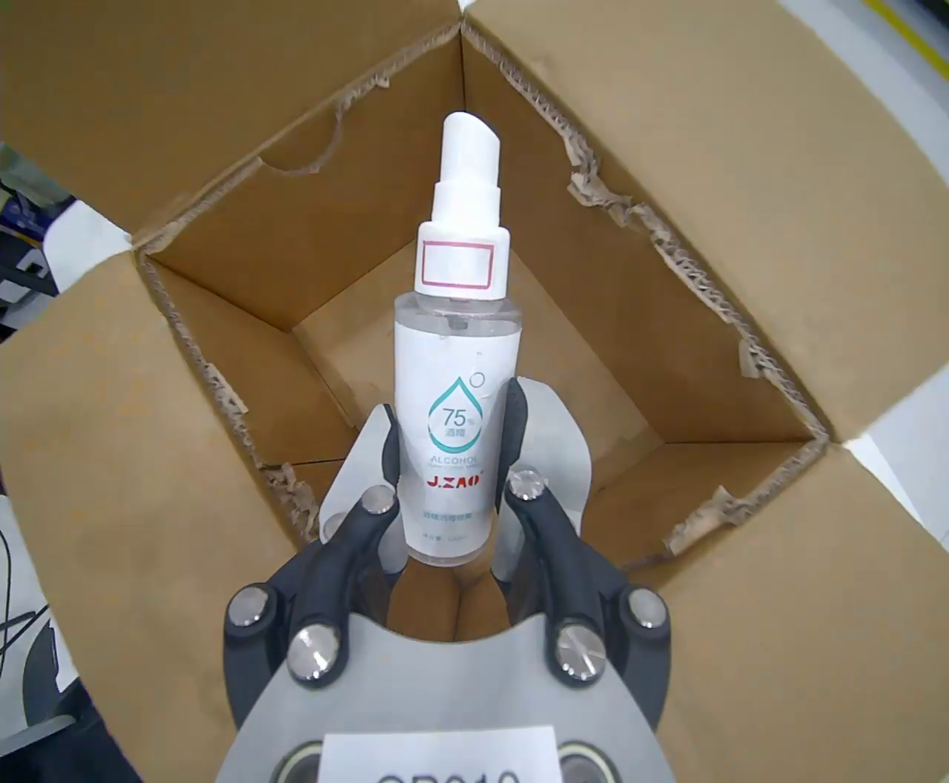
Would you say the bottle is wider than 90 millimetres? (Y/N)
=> N.
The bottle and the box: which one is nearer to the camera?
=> The bottle.
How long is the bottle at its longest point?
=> Around 156 millimetres.
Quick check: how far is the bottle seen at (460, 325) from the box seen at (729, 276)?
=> Around 162 millimetres.
